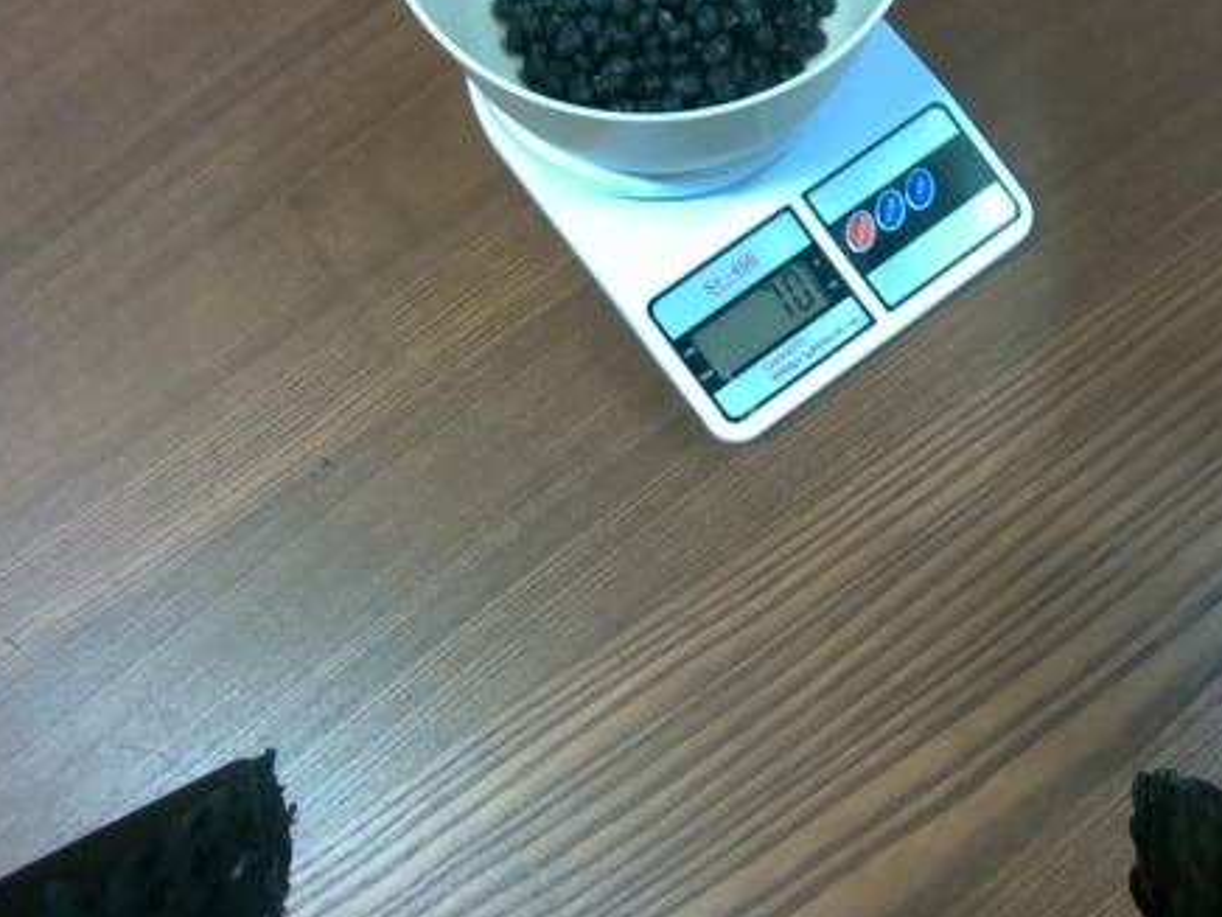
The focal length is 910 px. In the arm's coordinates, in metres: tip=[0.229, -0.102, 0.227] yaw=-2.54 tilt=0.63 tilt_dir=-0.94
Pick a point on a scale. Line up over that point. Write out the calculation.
Scale: at (769, 265)
Where the gripper would land: (740, 703)
Error right in the image: about 0.009 m
Error up in the image: about 0.158 m
Image right, in the arm's axes = (cos(yaw), sin(yaw)) = (cos(-2.54), sin(-2.54)) = (-0.824, -0.566)
Image up, in the arm's axes = (-sin(yaw), cos(yaw)) = (0.566, -0.824)
Move = error right * image right + error up * image up = 0.009 * (-0.824, -0.566) + 0.158 * (0.566, -0.824) = (0.082, -0.135) m
Goal = tip + move = (0.229, -0.102) + (0.082, -0.135) = (0.311, -0.237) m
Length of the move = sqrt(0.082^2 + (-0.135)^2) = 0.158 m
Lined up before the move (within 0.02 m)? 0.158 >= 0.02, so no
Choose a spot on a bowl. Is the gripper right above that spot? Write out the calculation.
Bowl: at (707, 138)
Where the gripper would land: (740, 703)
Error right in the image: about -0.011 m
Error up in the image: about 0.169 m
Image right, in the arm's axes = (cos(yaw), sin(yaw)) = (cos(-2.54), sin(-2.54)) = (-0.824, -0.566)
Image up, in the arm's axes = (-sin(yaw), cos(yaw)) = (0.566, -0.824)
Move = error right * image right + error up * image up = -0.011 * (-0.824, -0.566) + 0.169 * (0.566, -0.824) = (0.105, -0.133) m
Goal = tip + move = (0.229, -0.102) + (0.105, -0.133) = (0.334, -0.235) m
Length of the move = sqrt(0.105^2 + (-0.133)^2) = 0.169 m
Lined up (within 0.02 m)? 0.169 >= 0.02, so no
